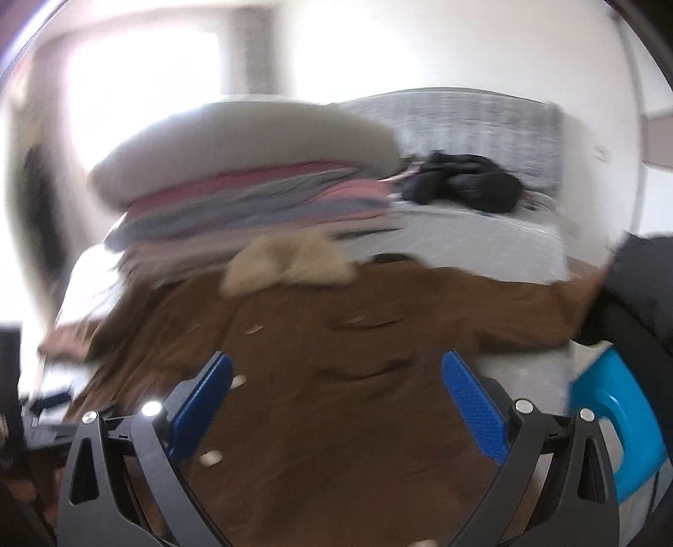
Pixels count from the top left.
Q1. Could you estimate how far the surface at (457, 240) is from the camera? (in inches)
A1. 27.4

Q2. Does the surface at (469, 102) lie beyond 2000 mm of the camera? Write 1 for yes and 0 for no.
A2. 0

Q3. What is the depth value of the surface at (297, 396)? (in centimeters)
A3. 28.0

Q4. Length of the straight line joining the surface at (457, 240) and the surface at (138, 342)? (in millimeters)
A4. 808

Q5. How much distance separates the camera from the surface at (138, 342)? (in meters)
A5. 0.342

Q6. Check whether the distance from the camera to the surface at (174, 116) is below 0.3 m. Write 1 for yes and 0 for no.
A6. 0

